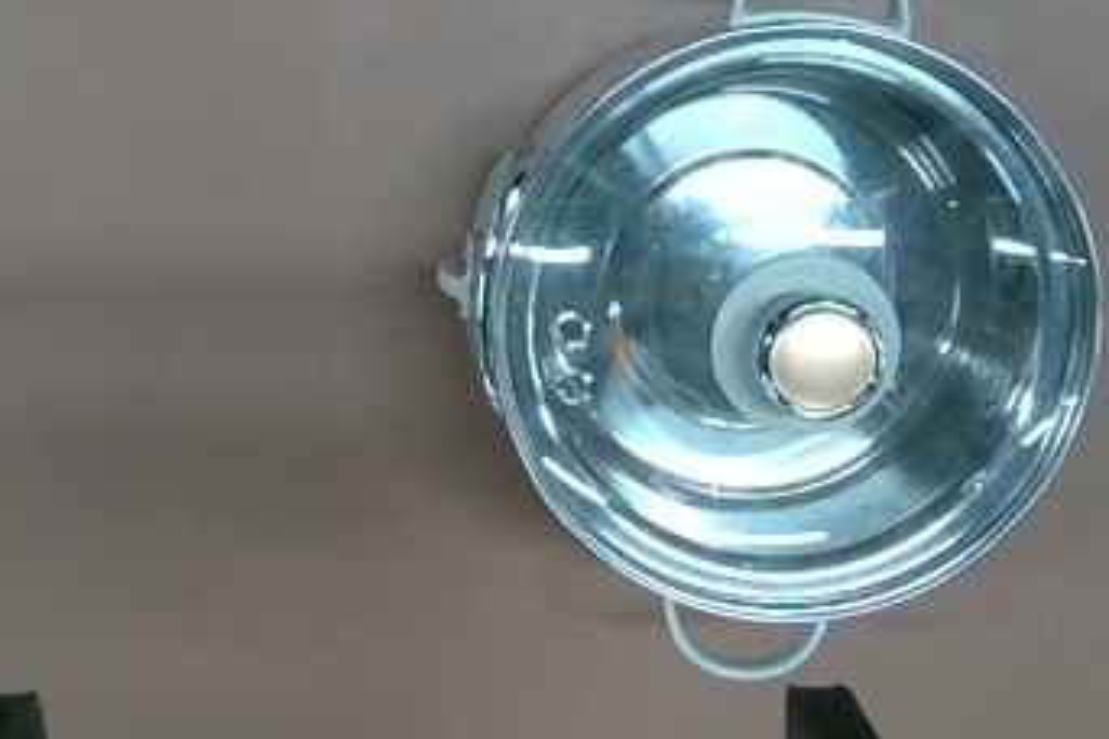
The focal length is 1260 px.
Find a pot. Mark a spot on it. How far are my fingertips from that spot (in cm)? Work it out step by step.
Where the fingertips would meet: at (418, 711), depth ~ 16.4 cm
Pot: at (770, 283), depth ~ 46.1 cm
Forward = object depth - fingertip depth = 46.1 - 16.4 = 29.7 cm
Right of the fingertips ~ 10.9 cm
Down from the fingertips ~ -4.9 cm
Total distance = sqrt(forward**2 + right**2 + down**2) = sqrt(29.7**2 + 10.9**2 + (-4.9)**2) = 32.0 cm
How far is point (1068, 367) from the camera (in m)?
0.505
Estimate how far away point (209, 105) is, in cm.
62.4
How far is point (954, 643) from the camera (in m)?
0.648
